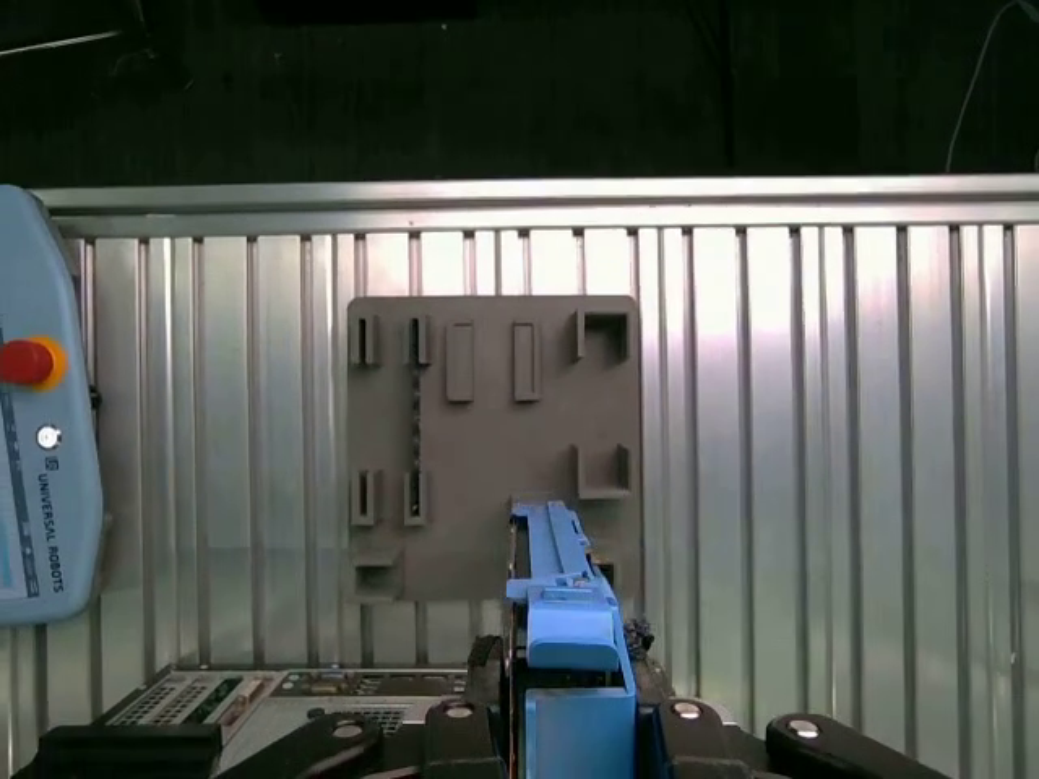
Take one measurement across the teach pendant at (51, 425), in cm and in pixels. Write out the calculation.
Real size ≈ 26.9 cm
Edges: (51, 223), (51, 622)
Size in pixels = 622 - 223 = 399 px
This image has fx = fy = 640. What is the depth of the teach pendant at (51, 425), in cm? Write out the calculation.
Distance = focal length * real size / size in pixels = 640 * 26.9 / 399 = 43.1 cm
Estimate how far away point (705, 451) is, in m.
0.47
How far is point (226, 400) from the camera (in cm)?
46.2
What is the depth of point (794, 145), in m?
1.29
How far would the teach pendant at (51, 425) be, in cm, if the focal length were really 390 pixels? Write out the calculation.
Distance = focal length * real size / size in pixels = 390 * 26.9 / 399 = 26.3 cm
